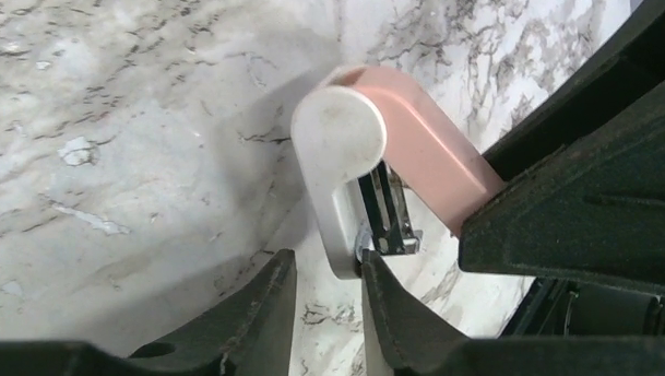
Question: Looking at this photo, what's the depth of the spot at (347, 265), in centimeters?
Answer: 14.9 cm

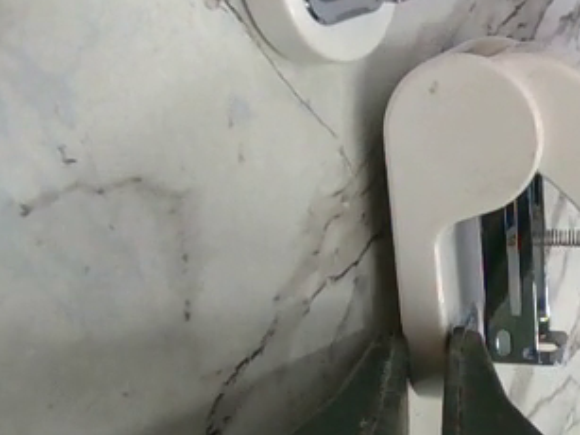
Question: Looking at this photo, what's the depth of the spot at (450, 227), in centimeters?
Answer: 13.4 cm

